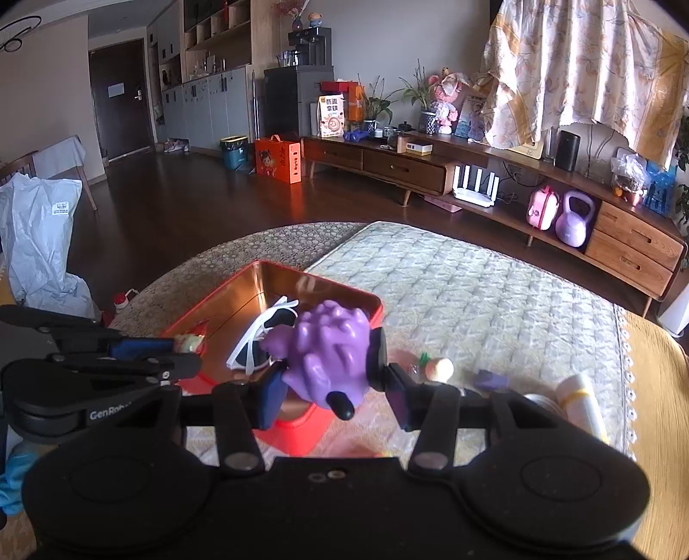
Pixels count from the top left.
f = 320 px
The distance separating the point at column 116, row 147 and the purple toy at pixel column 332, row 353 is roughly 226in.
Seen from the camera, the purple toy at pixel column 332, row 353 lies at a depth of 5in.
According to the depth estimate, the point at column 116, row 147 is 153in from the camera.
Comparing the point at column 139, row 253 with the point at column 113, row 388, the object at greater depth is the point at column 139, row 253.
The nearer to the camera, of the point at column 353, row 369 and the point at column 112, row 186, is the point at column 353, row 369.
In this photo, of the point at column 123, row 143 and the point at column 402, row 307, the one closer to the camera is the point at column 402, row 307.
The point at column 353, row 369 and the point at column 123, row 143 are 227in apart.
